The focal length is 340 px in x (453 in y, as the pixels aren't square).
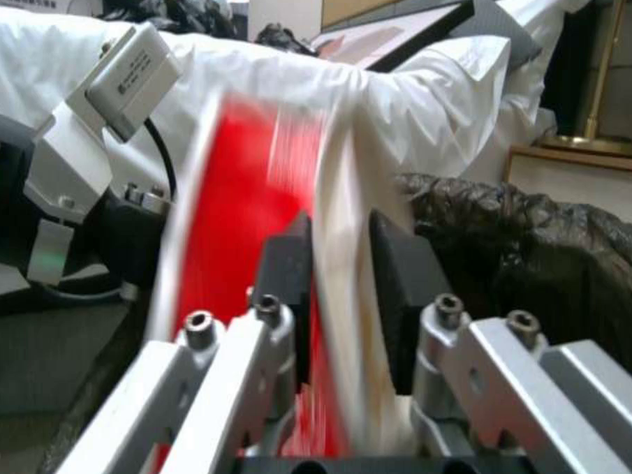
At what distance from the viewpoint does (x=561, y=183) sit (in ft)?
2.768

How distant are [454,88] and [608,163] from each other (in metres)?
0.362

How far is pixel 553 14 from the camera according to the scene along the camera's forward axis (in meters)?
0.980

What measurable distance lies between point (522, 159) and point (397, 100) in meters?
0.449

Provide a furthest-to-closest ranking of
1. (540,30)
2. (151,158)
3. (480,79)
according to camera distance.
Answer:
1. (540,30)
2. (480,79)
3. (151,158)

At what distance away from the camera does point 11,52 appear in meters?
0.442

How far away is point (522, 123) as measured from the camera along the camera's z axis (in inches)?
37.13

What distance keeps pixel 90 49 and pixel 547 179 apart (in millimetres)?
1001

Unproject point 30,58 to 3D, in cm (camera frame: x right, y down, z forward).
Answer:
(-38.7, -18.2, 45.0)

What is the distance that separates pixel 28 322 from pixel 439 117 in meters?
0.822

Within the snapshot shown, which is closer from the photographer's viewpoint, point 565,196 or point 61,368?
point 61,368

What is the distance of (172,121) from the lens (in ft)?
1.709

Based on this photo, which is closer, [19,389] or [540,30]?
[19,389]

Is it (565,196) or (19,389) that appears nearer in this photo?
(19,389)

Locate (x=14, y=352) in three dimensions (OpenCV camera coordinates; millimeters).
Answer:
(-507, 146, 561)

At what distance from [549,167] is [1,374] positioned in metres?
1.202

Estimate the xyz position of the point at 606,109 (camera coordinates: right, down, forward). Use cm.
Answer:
(86.9, -28.6, 101.8)

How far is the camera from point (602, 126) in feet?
3.390

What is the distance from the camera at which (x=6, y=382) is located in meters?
0.572

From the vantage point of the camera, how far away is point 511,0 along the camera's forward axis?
41.95 inches

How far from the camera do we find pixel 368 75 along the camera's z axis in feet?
2.319

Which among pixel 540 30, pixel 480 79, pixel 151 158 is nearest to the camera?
pixel 151 158

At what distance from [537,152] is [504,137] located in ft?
0.287
